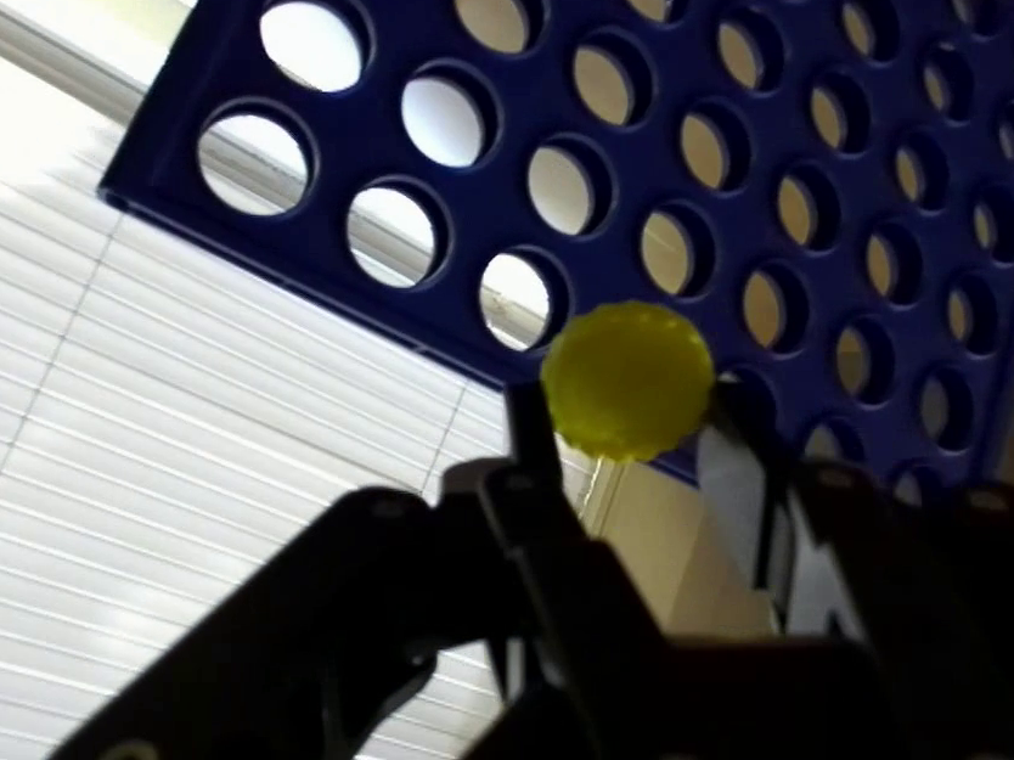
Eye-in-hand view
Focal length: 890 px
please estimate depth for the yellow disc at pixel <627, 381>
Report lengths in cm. 16
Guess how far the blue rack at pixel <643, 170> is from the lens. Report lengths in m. 0.24
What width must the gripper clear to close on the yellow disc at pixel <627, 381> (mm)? 30
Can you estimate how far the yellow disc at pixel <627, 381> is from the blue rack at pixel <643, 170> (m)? 0.09
